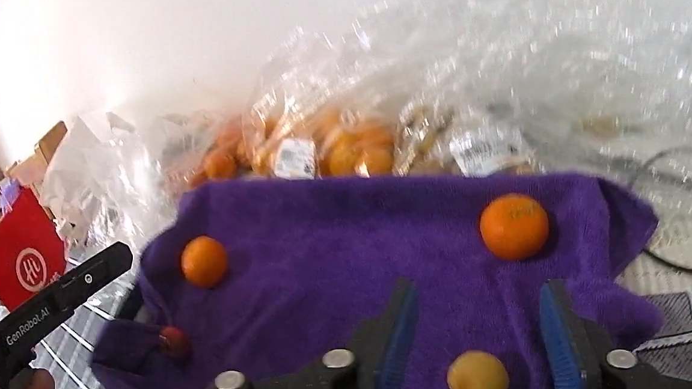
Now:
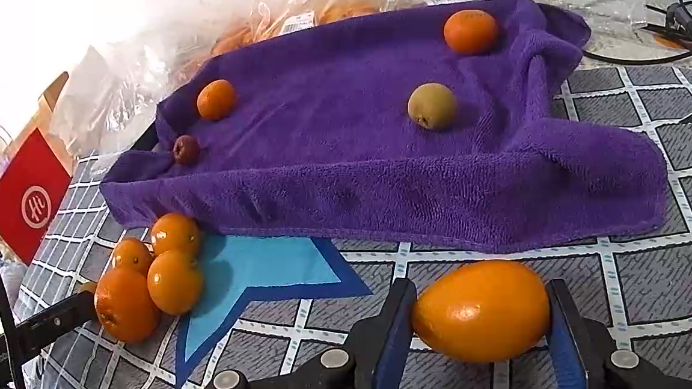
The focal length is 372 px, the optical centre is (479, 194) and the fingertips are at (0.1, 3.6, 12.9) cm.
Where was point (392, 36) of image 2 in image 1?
[412, 207]
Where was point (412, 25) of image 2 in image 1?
[438, 198]
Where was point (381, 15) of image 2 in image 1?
[398, 179]
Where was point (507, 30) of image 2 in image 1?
[561, 227]
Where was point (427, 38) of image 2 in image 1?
[456, 219]
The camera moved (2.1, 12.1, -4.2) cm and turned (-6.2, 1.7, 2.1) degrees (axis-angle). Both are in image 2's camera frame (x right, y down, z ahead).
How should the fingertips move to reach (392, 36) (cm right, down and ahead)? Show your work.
Same point in image 1: (412, 207)
Lens distortion: too large to triangulate
Depth by eye ≈ 29.1 cm
Right of the camera ≈ -7.4 cm
Down from the camera ≈ -13.5 cm
Offset = (right, down, depth) - fingertips = (-7.4, -13.5, 29.1) - (0.1, 3.6, 12.9) = (-7.5, -17.1, 16.2) cm
Would the fingertips close on that exact spot? no
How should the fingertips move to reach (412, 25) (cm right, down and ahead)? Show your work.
Same point in image 1: (438, 198)
Lens distortion: too large to triangulate
Depth by eye ≈ 28.6 cm
Right of the camera ≈ -5.6 cm
Down from the camera ≈ -14.2 cm
Offset = (right, down, depth) - fingertips = (-5.6, -14.2, 28.6) - (0.1, 3.6, 12.9) = (-5.7, -17.8, 15.7) cm
Would the fingertips close on that exact spot? no
